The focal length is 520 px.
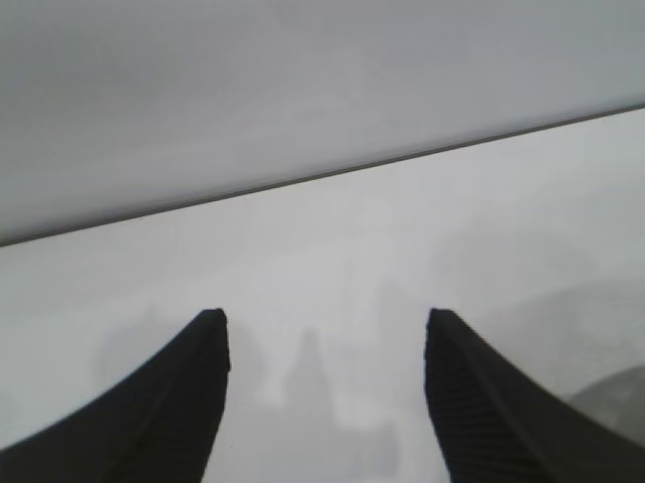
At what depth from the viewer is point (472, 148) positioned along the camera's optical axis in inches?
13.77

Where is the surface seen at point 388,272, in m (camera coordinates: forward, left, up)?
(0.313, -0.036, -0.026)

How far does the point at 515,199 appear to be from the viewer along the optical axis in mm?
341

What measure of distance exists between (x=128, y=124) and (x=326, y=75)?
93mm

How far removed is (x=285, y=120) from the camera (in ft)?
0.89

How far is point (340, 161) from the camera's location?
0.34 m

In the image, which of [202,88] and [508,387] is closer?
[508,387]

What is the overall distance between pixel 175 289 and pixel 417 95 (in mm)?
172

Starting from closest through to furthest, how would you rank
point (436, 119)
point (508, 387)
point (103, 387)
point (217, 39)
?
point (508, 387) < point (217, 39) < point (103, 387) < point (436, 119)

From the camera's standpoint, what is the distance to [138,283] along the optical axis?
0.29m

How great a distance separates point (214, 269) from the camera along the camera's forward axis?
299 millimetres

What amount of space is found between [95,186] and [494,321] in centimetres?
23.9

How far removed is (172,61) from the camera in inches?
8.21

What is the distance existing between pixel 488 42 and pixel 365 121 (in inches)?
2.99

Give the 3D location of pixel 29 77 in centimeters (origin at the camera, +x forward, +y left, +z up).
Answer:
(19.5, 11.1, 5.6)

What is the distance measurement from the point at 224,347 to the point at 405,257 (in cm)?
21.4

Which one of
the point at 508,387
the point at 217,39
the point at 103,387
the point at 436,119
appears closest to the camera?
the point at 508,387

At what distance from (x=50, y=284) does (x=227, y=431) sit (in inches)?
4.89

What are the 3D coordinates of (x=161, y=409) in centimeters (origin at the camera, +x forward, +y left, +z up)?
(7.9, 2.5, -2.7)

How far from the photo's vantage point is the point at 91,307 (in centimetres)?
28.3

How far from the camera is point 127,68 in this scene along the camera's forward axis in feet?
0.67

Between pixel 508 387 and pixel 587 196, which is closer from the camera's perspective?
pixel 508 387

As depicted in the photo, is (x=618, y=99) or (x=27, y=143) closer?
(x=27, y=143)
